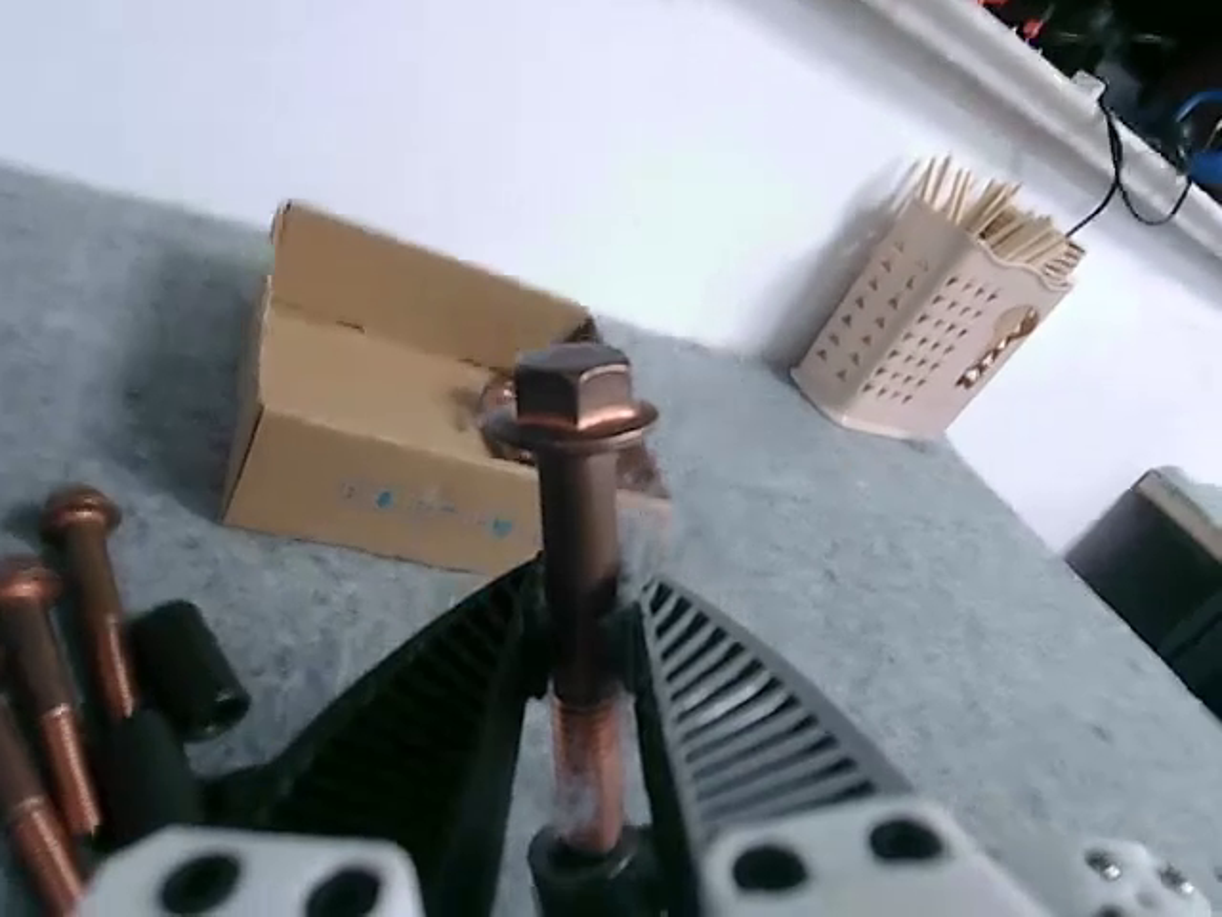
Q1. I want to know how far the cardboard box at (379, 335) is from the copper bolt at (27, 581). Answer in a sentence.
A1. The distance of the cardboard box at (379, 335) from the copper bolt at (27, 581) is about 21 centimetres.

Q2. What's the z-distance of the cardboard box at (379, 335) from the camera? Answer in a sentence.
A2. The cardboard box at (379, 335) is at a depth of 40 centimetres.

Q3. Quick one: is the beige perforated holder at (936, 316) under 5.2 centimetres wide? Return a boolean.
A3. false

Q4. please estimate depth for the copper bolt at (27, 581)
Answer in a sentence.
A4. The copper bolt at (27, 581) lies at roughly 21 centimetres from the camera.

